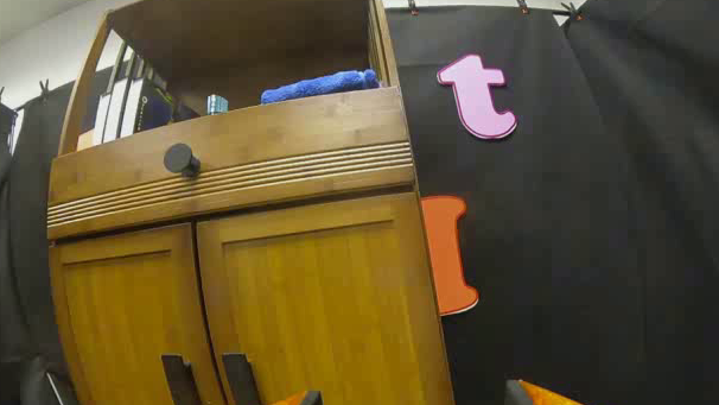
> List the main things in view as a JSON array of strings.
["wooden cabinet", "drawer with dark knob", "two cabinet doors with dark handles", "books", "folded blue cloth", "pink letter t", "orange letter-shaped cutout", "black curtains", "orange-and-black gripper tips"]
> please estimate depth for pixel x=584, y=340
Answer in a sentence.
It's about 83.0 centimeters away.
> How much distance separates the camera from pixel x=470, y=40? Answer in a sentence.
Pixel x=470, y=40 sits about 110.0 centimeters away.
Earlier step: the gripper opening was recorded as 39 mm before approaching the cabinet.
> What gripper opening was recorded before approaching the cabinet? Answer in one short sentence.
The recorded gripper opening was 39 mm.
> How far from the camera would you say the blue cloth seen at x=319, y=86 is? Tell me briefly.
53.5 centimeters.
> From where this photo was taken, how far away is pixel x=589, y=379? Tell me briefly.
Estimated at 79.5 centimeters.
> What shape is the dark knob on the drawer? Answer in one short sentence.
The drawer knob is round.
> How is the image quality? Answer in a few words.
Slightly soft, with wide-angle distortion.
